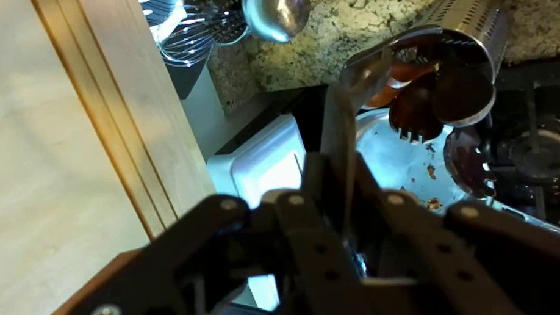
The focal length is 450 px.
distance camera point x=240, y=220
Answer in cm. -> Somewhere near 12 cm.
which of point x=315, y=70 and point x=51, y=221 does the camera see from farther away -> That's point x=315, y=70.
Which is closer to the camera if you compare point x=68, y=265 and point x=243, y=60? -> Point x=68, y=265 is nearer.
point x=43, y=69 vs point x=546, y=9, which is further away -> It would be point x=546, y=9.
